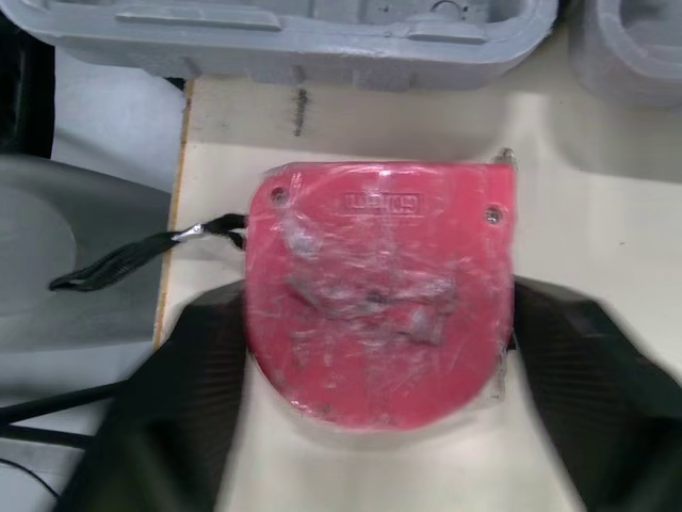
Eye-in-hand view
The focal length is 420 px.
The distance from the camera to pixel (401, 102) is 10.0 centimetres.
From where the picture was taken, pixel (372, 176) is about 8.6 centimetres away.
The depth of pixel (335, 451) is 9.9 centimetres.
The estimated depth of pixel (646, 139) from the camera is 9.8 centimetres.
Pixel (422, 125) lies at roughly 10.1 centimetres from the camera.
The vector from pixel (467, 82) to pixel (245, 293) has a length of 6.8 centimetres.
Pixel (245, 293) is at a depth of 8.8 centimetres.
